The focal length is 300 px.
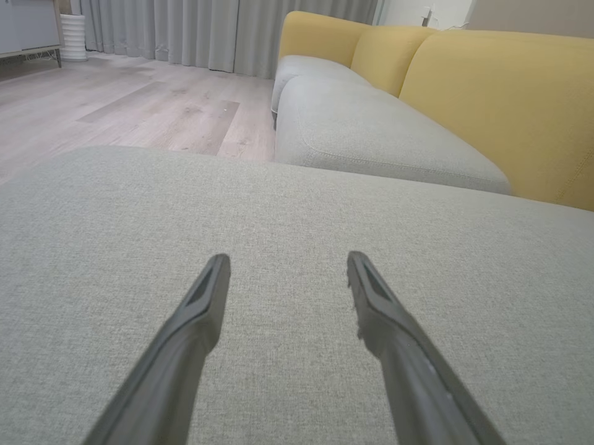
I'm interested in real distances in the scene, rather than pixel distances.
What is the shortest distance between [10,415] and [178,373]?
0.163m

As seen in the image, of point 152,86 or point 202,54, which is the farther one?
point 202,54

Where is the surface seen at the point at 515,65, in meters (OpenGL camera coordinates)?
(0.633, 0.457, -0.885)

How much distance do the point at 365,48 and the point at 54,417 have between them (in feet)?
8.965

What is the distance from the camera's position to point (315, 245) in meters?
0.291

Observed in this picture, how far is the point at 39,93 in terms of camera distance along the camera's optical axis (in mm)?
1784

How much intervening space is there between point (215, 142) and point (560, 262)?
148.9cm

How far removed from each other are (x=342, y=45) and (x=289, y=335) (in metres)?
2.982

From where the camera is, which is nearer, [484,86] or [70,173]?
[70,173]

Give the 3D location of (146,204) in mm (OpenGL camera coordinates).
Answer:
(-157, 19, -309)

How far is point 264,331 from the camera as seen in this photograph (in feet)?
0.677

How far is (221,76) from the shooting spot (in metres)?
3.222

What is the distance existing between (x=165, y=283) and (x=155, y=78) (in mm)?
2987

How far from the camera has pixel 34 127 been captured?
134.1 cm

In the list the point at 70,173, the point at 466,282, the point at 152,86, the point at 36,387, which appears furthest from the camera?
the point at 152,86

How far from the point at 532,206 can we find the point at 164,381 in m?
0.602

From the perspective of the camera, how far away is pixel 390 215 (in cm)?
36.4

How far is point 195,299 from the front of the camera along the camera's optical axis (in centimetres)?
8.3

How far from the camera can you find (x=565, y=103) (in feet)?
2.336

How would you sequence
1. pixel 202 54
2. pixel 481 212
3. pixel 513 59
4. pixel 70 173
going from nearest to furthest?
1. pixel 70 173
2. pixel 481 212
3. pixel 513 59
4. pixel 202 54

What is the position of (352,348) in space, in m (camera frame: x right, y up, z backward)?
(0.038, -0.088, -0.207)

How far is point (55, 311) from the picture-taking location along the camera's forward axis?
7.55 inches
